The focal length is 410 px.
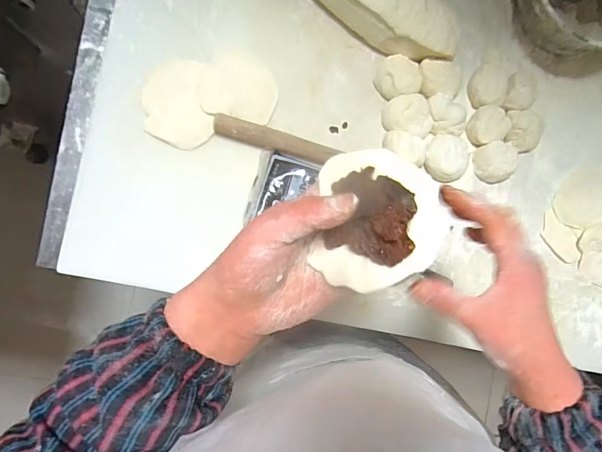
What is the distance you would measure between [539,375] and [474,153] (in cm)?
35.6

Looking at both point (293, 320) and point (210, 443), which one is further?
point (293, 320)

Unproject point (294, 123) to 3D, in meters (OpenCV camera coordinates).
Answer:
(-0.004, -0.126, 0.539)

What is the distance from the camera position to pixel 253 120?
0.531 m

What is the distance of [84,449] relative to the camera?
267 mm

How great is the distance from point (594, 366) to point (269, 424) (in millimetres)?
526

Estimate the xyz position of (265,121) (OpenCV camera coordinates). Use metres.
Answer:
(-0.040, -0.126, 0.533)

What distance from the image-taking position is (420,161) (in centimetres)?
51.7

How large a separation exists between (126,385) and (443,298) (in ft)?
0.669

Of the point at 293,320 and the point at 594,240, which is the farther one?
the point at 594,240

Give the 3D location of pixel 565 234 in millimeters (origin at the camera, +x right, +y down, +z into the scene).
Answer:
(367, 10, 525)

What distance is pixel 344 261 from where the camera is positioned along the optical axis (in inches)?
10.46

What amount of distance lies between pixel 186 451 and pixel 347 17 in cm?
49.4

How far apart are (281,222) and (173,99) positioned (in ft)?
1.177

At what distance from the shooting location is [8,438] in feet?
0.908

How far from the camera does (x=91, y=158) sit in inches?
20.87

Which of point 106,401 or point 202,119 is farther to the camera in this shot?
point 202,119

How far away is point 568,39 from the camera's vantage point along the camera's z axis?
47.7 cm

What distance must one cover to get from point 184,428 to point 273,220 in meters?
0.149

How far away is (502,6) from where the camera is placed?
0.558 metres

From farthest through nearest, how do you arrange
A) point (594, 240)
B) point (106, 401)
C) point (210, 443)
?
point (594, 240) > point (106, 401) > point (210, 443)

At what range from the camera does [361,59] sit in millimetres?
550

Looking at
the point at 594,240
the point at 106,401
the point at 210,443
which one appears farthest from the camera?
the point at 594,240
